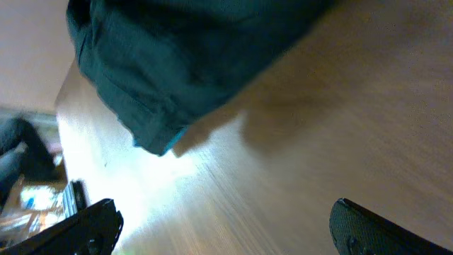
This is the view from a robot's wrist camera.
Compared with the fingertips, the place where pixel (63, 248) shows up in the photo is lower.
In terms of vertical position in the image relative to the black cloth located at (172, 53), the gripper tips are further down.
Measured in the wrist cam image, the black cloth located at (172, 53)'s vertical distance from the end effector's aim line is 4.6 centimetres up.
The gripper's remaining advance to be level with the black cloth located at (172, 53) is 13.9 centimetres.
